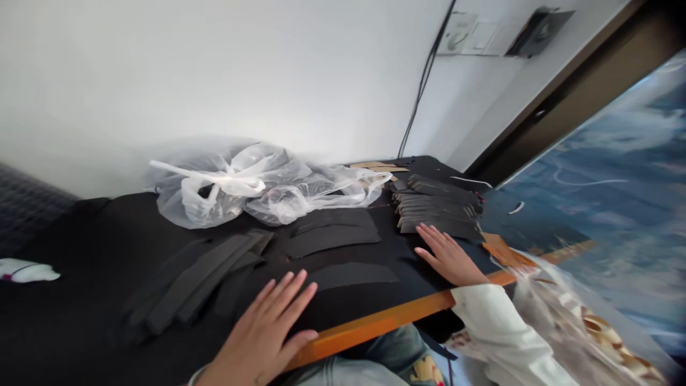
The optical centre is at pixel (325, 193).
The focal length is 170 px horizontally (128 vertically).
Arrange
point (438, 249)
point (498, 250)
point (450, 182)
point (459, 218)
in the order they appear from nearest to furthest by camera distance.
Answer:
point (438, 249) < point (498, 250) < point (459, 218) < point (450, 182)

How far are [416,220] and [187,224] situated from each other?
55.5cm

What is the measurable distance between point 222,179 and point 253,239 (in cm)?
18.2

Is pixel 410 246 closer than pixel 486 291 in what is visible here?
No

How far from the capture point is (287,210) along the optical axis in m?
0.39

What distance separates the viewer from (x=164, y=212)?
402 millimetres

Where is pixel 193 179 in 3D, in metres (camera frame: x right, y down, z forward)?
(-0.266, -0.037, 0.344)

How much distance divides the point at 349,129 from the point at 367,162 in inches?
8.00

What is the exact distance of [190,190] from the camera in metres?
0.34

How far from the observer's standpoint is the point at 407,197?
508mm

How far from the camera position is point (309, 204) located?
444mm

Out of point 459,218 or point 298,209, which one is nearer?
point 298,209

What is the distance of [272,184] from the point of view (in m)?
0.46

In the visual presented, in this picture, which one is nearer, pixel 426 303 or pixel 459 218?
pixel 426 303

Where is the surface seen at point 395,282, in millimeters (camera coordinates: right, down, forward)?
(134, 231, 334)

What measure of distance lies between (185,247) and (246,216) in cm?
15.4

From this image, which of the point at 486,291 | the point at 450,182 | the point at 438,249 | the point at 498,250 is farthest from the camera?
the point at 450,182

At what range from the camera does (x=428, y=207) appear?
477 mm

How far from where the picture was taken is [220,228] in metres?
0.45

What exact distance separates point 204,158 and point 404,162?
2.375ft

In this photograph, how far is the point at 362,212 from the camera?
0.46 m

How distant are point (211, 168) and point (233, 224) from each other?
20.1 centimetres

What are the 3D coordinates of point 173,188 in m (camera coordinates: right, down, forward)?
(-0.341, -0.013, 0.381)
